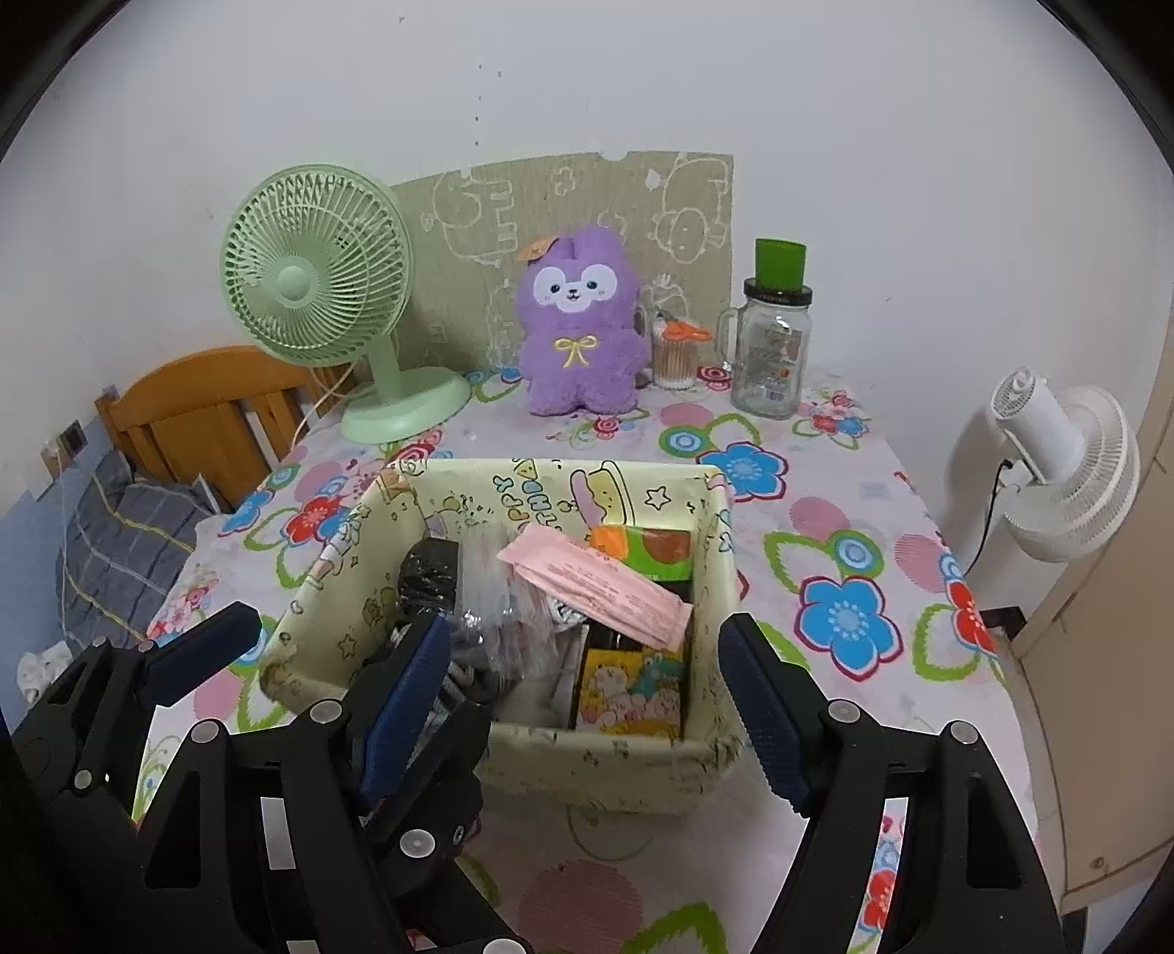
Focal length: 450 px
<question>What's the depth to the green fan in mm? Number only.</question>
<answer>313</answer>
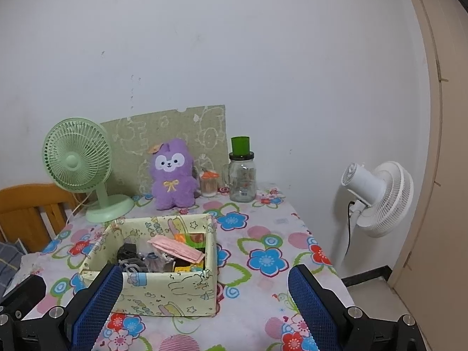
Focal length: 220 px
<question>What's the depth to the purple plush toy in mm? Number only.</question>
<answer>621</answer>
